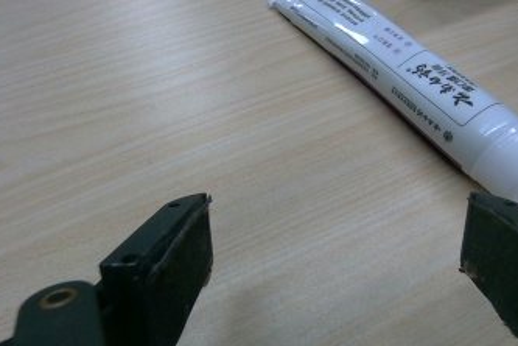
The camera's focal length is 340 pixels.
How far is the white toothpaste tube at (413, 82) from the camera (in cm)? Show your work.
True size ≈ 2.9 cm
Opposite edges: (393, 106), (436, 56)
Size in the image = √((436 − 393)² + (106 − 56)²) = 66 px
Distance = focal length × true size ÷ size in the image = 340 × 2.9 ÷ 66 = 14.9 cm
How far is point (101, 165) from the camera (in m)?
0.153
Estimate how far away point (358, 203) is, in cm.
14.4
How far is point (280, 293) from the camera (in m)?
0.121
